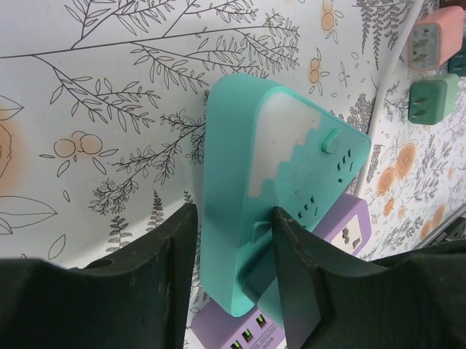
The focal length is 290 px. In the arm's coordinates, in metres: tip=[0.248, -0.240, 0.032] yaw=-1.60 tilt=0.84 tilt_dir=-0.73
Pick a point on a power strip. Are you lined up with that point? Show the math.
Power strip: pixel (217, 330)
Spot straight below the gripper: (232, 210)
Error right in the image ≈ -0.006 m
Error up in the image ≈ -0.081 m
Image right, in the arm's axes = (cos(yaw), sin(yaw)) = (cos(-1.60), sin(-1.60)) = (-0.029, -1.000)
Image up, in the arm's axes = (-sin(yaw), cos(yaw)) = (1.000, -0.029)
Move = error right * image right + error up * image up = -0.006 * (-0.029, -1.000) + (-0.081) * (1.000, -0.029) = (-0.081, 0.008) m
Target = tip + move = (0.248, -0.240) + (-0.081, 0.008) = (0.167, -0.232) m
Length of the move = sqrt((-0.081)^2 + 0.008^2) = 0.081 m
Lined up (within 0.02 m)? 0.081 >= 0.02, so no
